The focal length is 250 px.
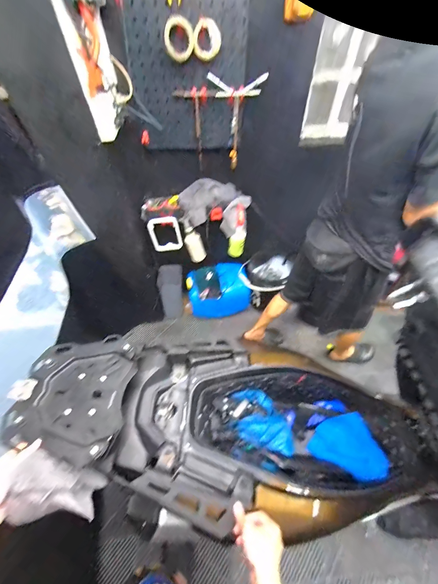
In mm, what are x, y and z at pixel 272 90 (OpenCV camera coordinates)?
(235, -878, 1088)

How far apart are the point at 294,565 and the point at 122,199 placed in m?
1.844

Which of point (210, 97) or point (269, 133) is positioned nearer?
point (210, 97)

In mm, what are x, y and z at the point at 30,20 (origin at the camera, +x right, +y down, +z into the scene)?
(-557, -800, 736)

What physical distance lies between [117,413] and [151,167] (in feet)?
3.684

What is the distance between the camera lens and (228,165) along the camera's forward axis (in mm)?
1292

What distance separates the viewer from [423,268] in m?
0.252

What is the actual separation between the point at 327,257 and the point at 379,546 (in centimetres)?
123.2

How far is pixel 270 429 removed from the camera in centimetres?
74.5

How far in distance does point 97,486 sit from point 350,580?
1171 mm

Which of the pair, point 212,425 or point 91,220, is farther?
point 91,220

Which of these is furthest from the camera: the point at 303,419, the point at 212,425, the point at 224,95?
the point at 224,95

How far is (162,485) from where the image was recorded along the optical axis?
532 mm

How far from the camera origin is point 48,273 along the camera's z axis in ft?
5.447

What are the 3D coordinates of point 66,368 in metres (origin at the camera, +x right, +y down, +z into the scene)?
(-0.385, 0.193, 0.631)

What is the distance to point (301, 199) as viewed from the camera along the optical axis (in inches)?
59.70

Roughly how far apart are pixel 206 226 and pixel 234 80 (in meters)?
0.652

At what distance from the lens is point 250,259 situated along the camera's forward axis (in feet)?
5.788

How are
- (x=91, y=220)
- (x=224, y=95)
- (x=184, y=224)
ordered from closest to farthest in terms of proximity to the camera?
(x=224, y=95) → (x=91, y=220) → (x=184, y=224)

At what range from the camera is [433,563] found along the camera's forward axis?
101.9 cm

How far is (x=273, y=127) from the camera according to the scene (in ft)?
3.942

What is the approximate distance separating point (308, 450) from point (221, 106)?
137.4 centimetres

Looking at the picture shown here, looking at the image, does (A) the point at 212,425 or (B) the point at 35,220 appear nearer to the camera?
(A) the point at 212,425
